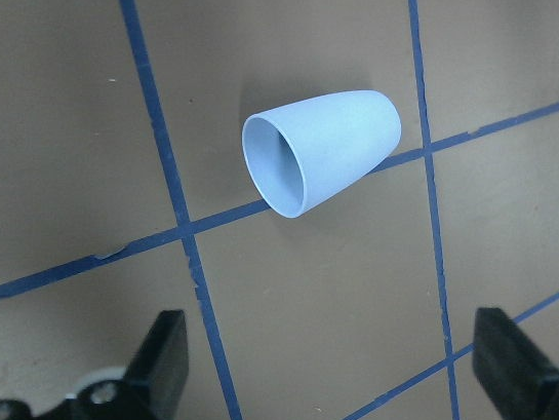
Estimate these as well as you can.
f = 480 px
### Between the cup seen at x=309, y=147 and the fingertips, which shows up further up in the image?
In the image, the cup seen at x=309, y=147 appears further up.

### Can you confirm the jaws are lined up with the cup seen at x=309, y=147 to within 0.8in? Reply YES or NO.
NO

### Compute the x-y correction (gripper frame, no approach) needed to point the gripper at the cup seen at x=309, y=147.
Go 6mm left and 42mm up.

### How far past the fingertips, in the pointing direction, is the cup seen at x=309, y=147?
Around 159mm forward.

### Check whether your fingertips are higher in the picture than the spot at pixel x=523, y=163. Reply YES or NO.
NO.

